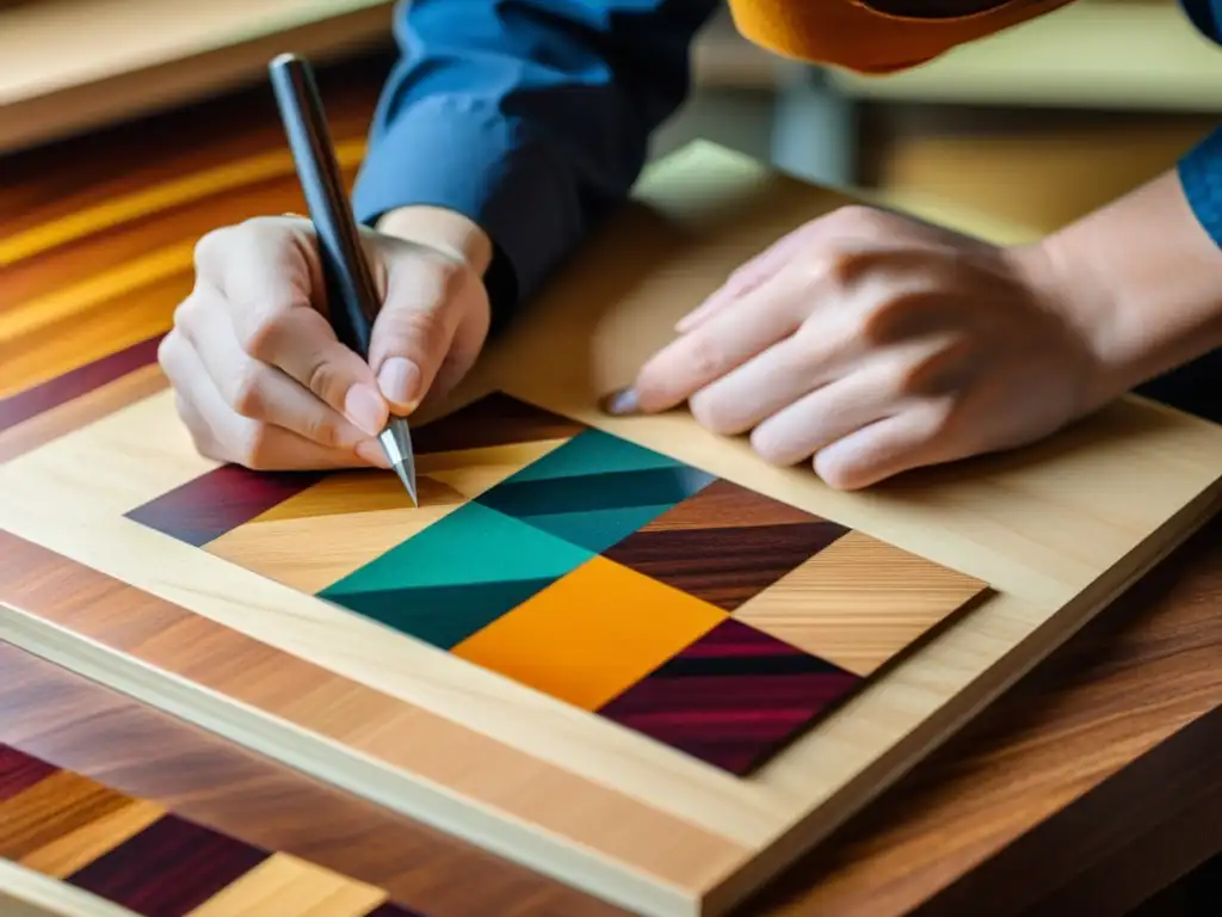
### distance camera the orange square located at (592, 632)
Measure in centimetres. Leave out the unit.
60.7

